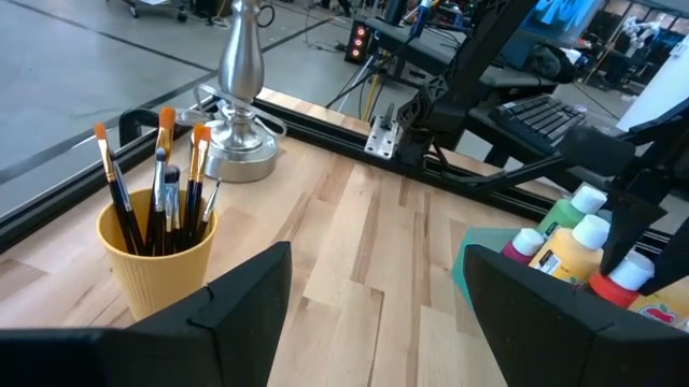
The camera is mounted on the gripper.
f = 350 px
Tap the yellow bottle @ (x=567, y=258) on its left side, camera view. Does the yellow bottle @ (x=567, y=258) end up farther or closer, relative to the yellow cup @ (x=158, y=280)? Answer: farther
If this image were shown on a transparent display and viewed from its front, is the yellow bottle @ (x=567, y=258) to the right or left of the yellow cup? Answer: right
